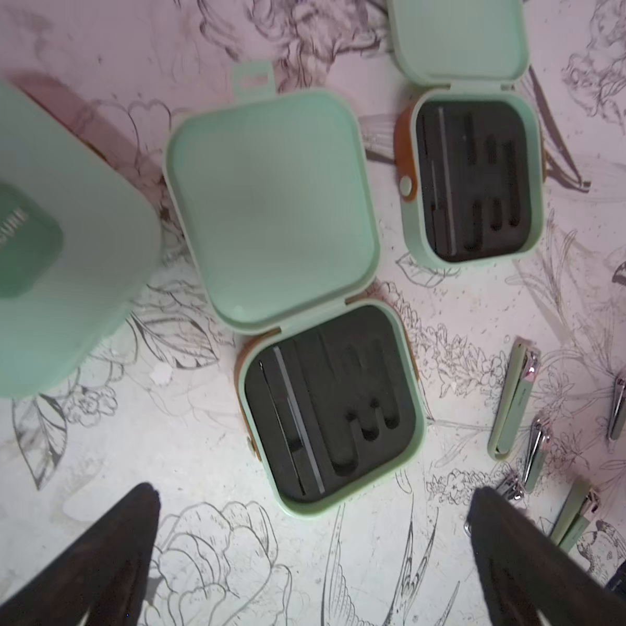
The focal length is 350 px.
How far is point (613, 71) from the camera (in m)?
0.291
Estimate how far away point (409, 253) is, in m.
0.237
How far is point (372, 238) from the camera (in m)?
0.211
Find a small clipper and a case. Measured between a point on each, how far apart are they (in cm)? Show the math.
Small clipper: pixel (523, 366), depth ≈ 27.3 cm
Case: pixel (262, 161), depth ≈ 18.3 cm
Gap across the image ≈ 22.1 cm
Depth gap = 27.3 - 18.3 = 9.0 cm
Straight-line distance = √(gap across the image² + depth gap²) = √(22.1² + 9.0²) = 23.9 cm
